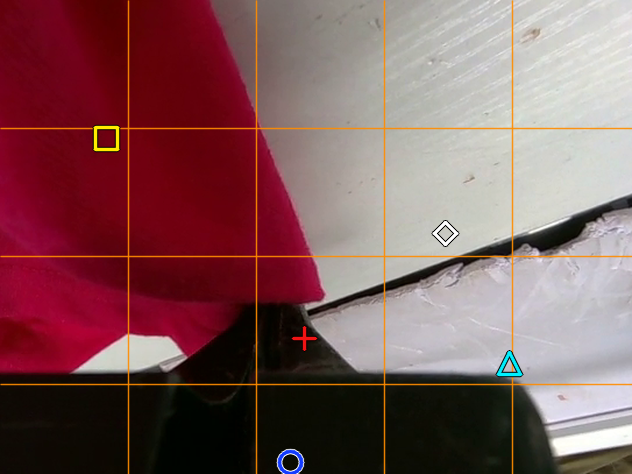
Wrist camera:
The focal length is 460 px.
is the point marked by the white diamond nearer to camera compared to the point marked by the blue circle No.
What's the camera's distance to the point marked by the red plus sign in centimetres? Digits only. 9.8
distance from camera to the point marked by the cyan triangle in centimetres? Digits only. 26.5
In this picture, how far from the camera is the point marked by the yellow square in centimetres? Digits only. 7.2
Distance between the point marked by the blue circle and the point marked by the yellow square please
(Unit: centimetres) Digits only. 6.1
